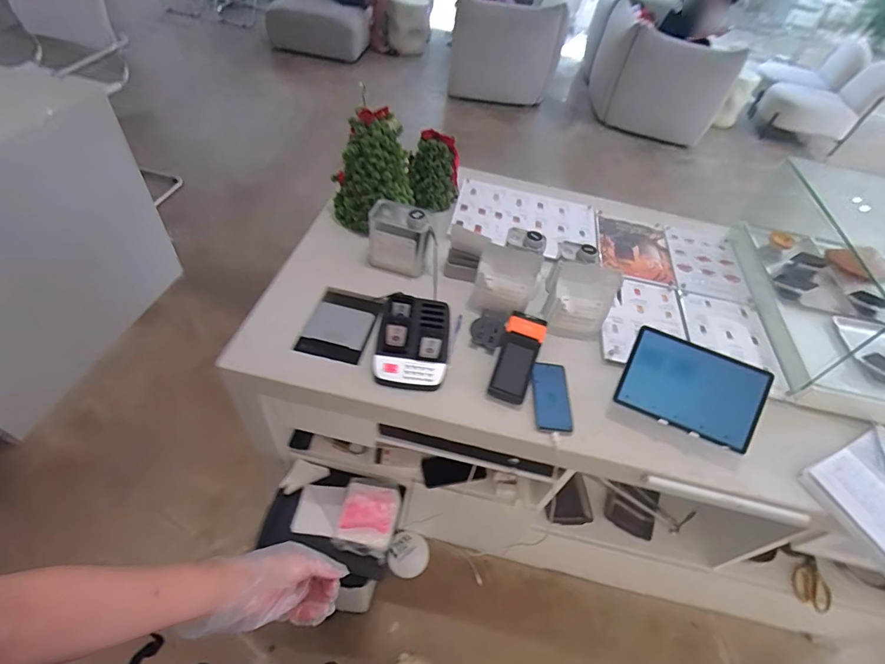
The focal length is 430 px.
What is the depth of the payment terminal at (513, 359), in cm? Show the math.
Edges: (530, 316), (501, 401)
Real span parallel to the image plane: about 18.8 cm
Span in pixels = sqrt((530 - 501)^2 + (401 - 316)^2) = 90 px
Depth = focal length * real span / span in pixels = 430 * 18.8 / 90 = 89.8 cm
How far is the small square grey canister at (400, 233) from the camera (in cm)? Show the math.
Edges: (401, 203), (401, 275)
Real span parallel to the image plane: about 17.4 cm
Span in pixels = 275 - 203 = 72 px
Depth = focal length * real span / span in pixels = 430 * 17.4 / 72 = 103.9 cm
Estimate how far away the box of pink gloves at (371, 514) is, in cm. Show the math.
Edges: (379, 483), (360, 554)
Real span parallel to the image plane: about 17.5 cm
Span in pixels = sqrt((379 - 360)^2 + (554 - 483)^2) = 73 px
Depth = focal length * real span / span in pixels = 430 * 17.5 / 73 = 103.1 cm
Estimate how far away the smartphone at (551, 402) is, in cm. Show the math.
Edges: (546, 363), (554, 432)
Real span parallel to the image plane: about 14.1 cm
Span in pixels = sqrt((554 - 546)^2 + (432 - 363)^2) = 69 px
Depth = focal length * real span / span in pixels = 430 * 14.1 / 69 = 87.9 cm
